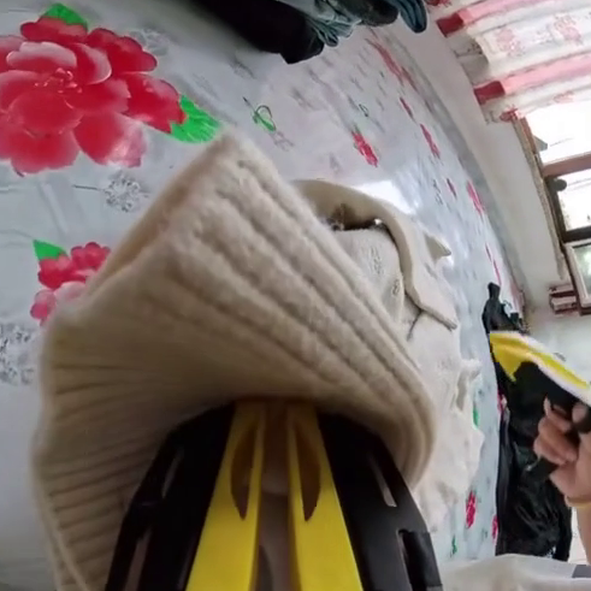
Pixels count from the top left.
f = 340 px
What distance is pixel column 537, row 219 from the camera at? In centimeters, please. 186.3 cm
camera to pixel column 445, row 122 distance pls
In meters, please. 1.549 m
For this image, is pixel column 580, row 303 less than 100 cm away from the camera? no
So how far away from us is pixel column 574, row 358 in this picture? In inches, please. 75.1 in
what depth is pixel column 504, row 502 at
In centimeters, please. 75.8 cm
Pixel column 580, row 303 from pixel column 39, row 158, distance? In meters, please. 2.602 m
